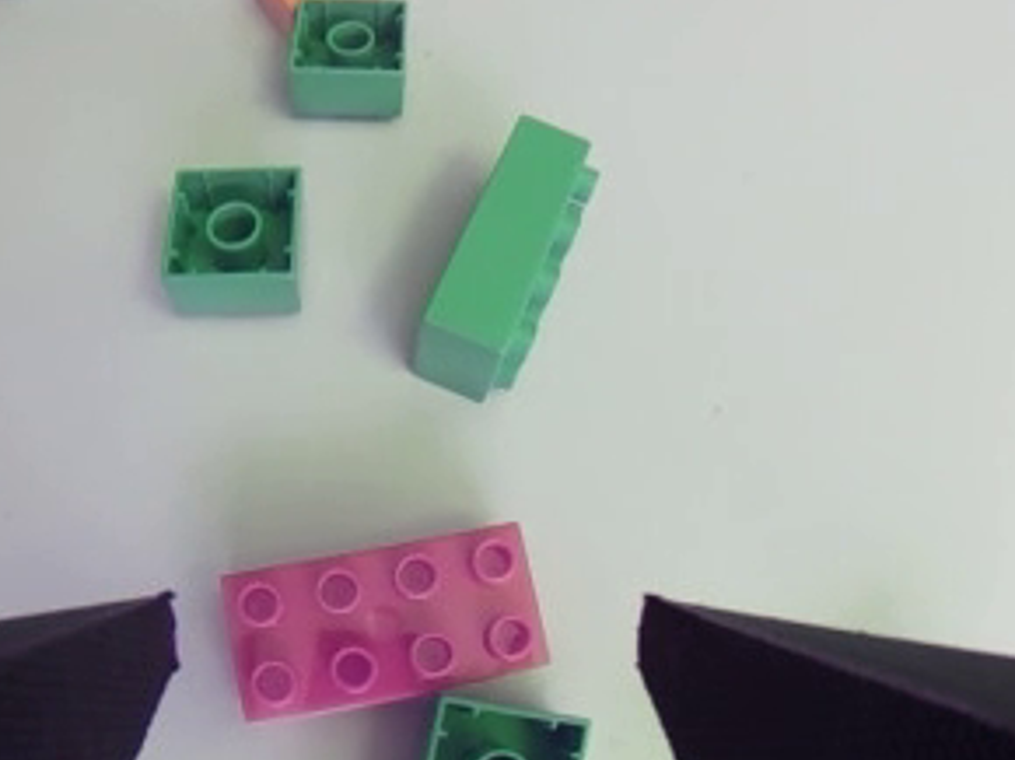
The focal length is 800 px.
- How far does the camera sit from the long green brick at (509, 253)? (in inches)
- 6.7 inches
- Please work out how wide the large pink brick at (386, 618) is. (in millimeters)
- 31 millimeters
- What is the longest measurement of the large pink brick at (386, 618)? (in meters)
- 0.063 meters
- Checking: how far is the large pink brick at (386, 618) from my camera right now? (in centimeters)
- 15.6 centimeters
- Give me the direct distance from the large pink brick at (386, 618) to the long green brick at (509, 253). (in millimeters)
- 82 millimeters
